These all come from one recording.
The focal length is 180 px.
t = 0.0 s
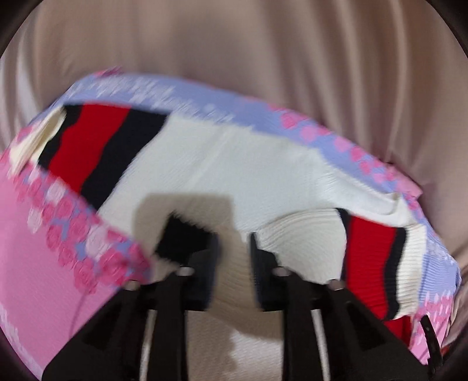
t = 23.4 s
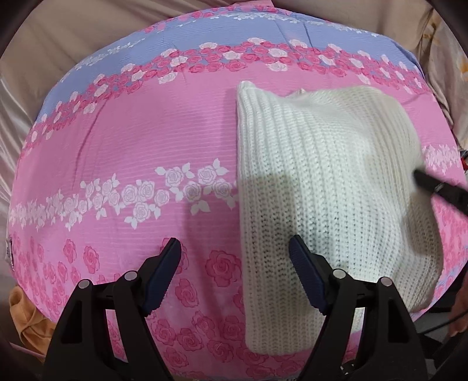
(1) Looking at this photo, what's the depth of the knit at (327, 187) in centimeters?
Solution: 13
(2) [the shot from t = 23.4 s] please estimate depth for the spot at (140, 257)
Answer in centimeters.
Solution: 18
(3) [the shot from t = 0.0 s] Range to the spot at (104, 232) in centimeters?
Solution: 13
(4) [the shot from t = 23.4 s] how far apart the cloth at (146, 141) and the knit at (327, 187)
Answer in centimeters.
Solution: 23
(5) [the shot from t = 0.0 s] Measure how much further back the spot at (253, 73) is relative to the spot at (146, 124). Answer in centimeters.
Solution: 9
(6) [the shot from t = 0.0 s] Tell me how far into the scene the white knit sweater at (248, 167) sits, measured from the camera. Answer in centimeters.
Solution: 20
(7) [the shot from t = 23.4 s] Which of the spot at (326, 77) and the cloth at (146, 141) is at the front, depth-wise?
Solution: cloth at (146, 141)
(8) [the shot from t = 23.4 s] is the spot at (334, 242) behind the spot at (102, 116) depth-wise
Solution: no
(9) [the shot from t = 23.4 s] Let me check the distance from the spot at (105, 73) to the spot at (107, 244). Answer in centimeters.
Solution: 42
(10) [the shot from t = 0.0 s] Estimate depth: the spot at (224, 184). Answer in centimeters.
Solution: 18
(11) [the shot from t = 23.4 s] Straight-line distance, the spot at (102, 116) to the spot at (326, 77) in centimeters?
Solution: 43
